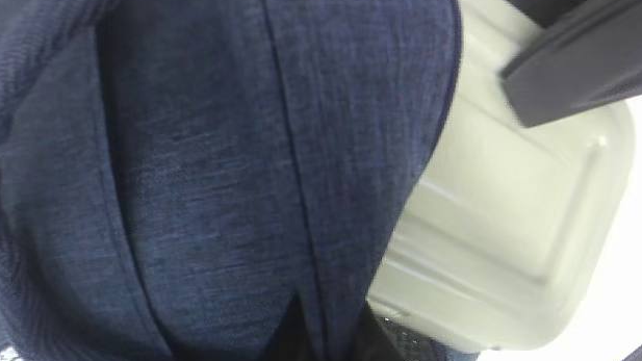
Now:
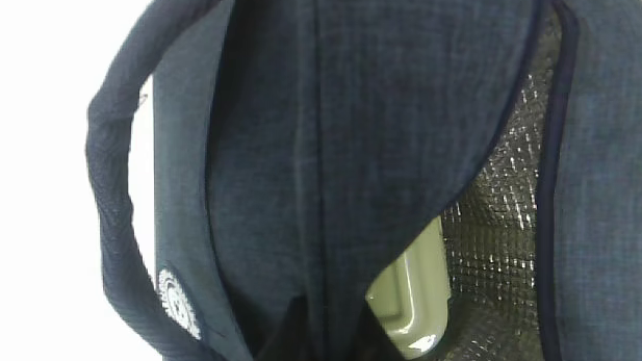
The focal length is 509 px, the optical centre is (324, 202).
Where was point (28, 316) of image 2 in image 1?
out of view
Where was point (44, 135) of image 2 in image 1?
out of view
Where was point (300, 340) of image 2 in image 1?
on the gripper
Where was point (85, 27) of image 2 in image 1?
out of view
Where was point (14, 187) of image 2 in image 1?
out of view
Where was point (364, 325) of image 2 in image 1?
on the gripper
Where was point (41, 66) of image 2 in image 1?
out of view
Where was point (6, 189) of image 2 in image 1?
out of view
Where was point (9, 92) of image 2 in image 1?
out of view
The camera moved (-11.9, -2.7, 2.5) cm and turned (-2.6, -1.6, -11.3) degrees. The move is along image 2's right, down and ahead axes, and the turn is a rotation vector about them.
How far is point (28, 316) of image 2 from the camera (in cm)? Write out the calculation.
Match in image 1: out of view, so can't triangulate
Depth by eye ≈ 25.0 cm
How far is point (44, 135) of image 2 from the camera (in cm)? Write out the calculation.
Match in image 1: out of view, so can't triangulate
Depth by eye ≈ 24.4 cm
